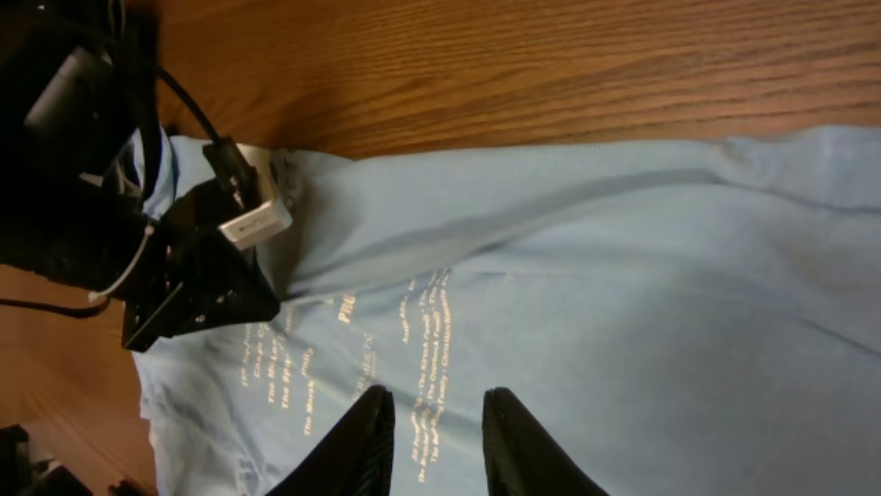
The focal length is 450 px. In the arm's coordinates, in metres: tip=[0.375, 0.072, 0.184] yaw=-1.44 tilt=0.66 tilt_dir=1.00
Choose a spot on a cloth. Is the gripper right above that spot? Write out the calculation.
Cloth: at (635, 280)
Where the gripper would land: (605, 300)
Offset right in the image ~ 0.016 m
Offset up in the image ~ 0.013 m
Image right, in the arm's axes = (cos(yaw), sin(yaw)) = (cos(-1.44), sin(-1.44)) = (0.130, -0.991)
Image up, in the arm's axes = (-sin(yaw), cos(yaw)) = (0.991, 0.130)
Move = offset right * image right + offset up * image up = 0.016 * (0.130, -0.991) + 0.013 * (0.991, 0.130) = (0.015, -0.014) m
Target = tip + move = (0.375, 0.072) + (0.015, -0.014) = (0.390, 0.058) m
Distance to move = sqrt(0.015**2 + (-0.014)**2) = 0.021 m
Lined up (within 0.02 m)? 0.021 >= 0.02, so no
